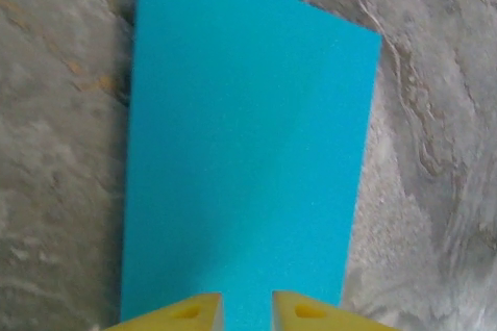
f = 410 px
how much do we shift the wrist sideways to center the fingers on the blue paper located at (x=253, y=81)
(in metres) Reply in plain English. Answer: Looks like 0.002 m right.
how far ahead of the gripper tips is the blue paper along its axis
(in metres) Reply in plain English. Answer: It's 0.036 m.
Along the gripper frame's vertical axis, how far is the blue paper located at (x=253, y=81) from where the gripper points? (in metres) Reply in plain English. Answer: You'd move 0.044 m up.
